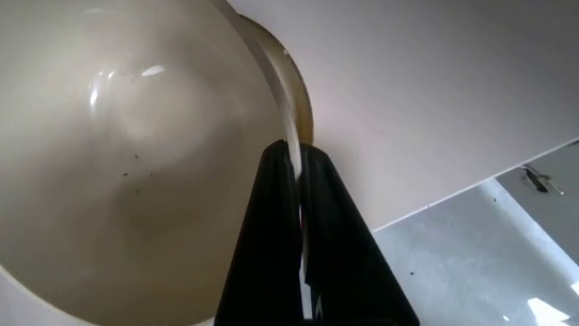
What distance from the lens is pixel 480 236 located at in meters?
0.533

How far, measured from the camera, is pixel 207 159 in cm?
17.3

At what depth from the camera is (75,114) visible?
168mm

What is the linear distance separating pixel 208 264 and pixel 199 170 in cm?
4.6

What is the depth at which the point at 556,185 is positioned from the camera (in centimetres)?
31.7

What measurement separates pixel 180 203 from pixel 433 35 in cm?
16.0

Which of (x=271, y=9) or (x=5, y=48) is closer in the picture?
(x=5, y=48)

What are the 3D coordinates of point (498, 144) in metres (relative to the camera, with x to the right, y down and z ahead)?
(0.101, -0.009, 0.175)

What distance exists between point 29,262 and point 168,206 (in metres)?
0.064

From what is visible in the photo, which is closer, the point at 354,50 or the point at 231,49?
the point at 231,49

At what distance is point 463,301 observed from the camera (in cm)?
53.5

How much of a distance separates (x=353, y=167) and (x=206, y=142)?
0.080 metres

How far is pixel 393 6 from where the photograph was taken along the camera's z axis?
0.656 ft

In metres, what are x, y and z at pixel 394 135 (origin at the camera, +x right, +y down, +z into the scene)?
(0.056, -0.015, 0.191)

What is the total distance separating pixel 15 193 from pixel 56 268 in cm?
4.0

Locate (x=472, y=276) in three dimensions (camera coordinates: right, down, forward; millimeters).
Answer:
(270, 168, 534)

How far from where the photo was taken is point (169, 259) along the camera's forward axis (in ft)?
0.555

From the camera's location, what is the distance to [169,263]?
168 mm

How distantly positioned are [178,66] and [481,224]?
518mm

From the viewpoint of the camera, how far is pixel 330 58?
20.6 cm

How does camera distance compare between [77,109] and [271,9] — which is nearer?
[77,109]
